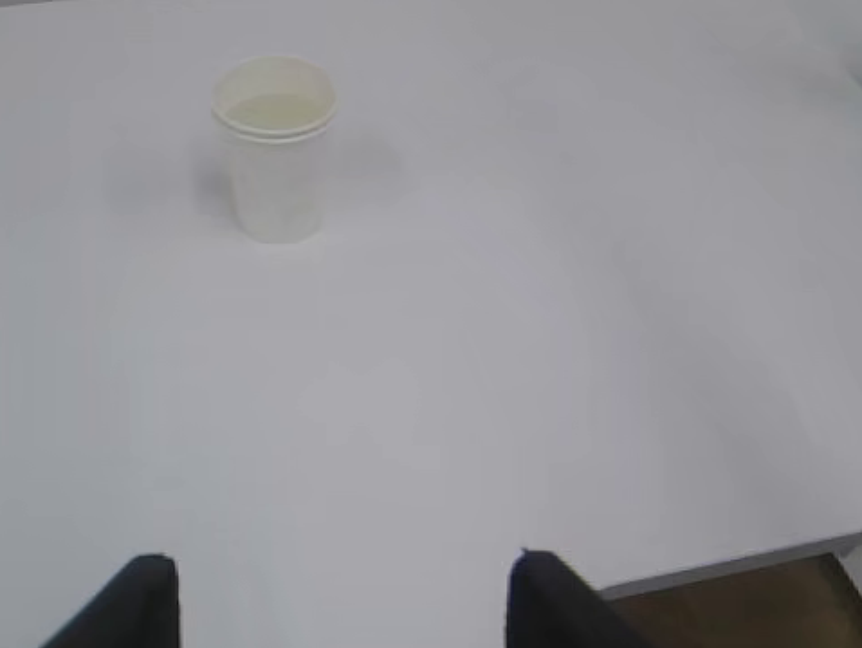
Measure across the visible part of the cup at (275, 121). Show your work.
Actual span ~ 10.5 cm
Opposite edges: (275, 56), (275, 242)
Apparent span = 242 - 56 = 186 px
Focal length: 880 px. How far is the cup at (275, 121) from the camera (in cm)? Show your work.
Distance = focal length * actual span / apparent span = 880 * 10.5 / 186 = 49.7 cm
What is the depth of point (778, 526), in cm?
41.5
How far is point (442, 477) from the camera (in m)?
0.431
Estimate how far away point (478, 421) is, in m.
0.453
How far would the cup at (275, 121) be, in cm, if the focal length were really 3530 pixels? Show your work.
Distance = focal length * actual span / apparent span = 3530 * 10.5 / 186 = 199.3 cm
